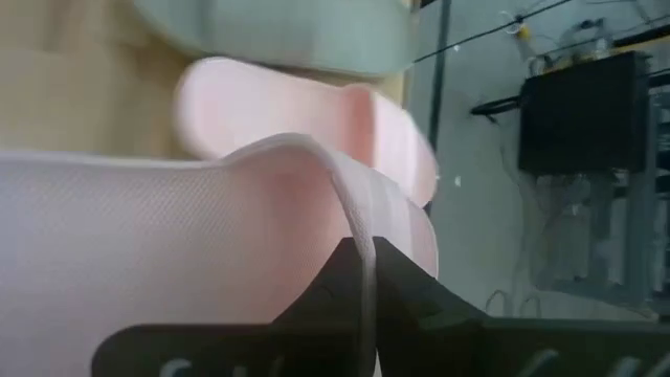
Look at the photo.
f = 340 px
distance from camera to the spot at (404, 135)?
30.3 cm
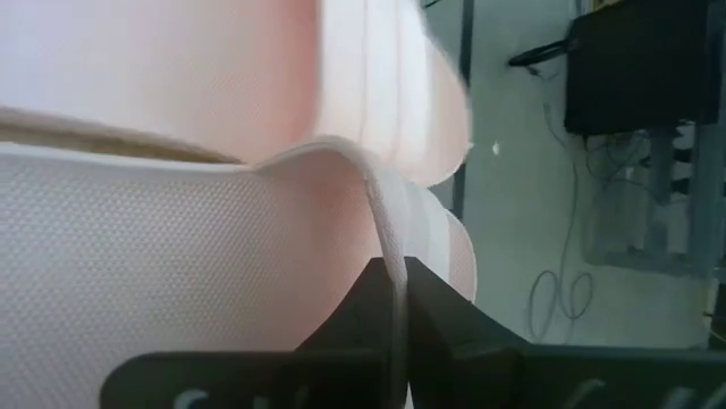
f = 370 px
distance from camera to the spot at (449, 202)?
146.5 cm
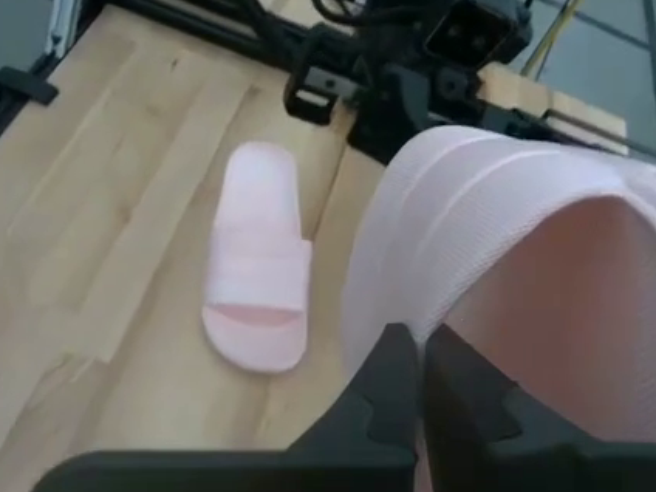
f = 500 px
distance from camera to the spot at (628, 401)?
11.3 cm
